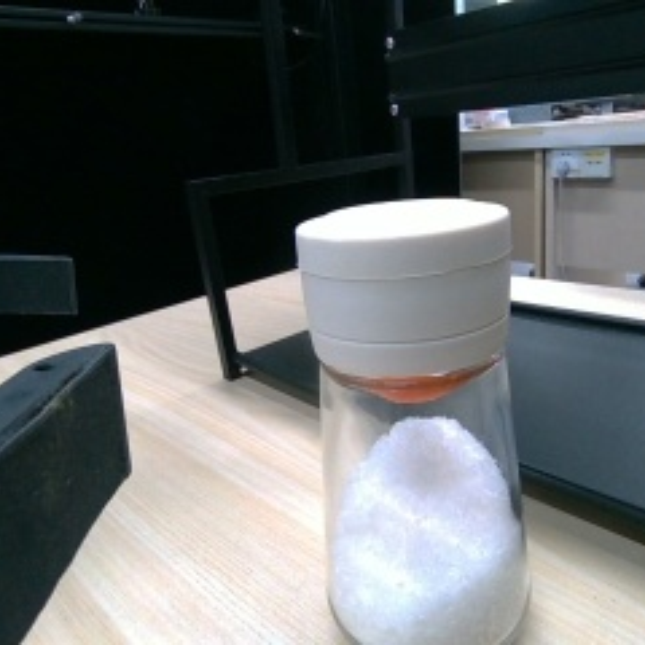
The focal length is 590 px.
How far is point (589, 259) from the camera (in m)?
1.713
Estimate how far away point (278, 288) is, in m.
0.660
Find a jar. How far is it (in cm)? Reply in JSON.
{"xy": [404, 262], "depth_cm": 13.4}
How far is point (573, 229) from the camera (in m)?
1.720
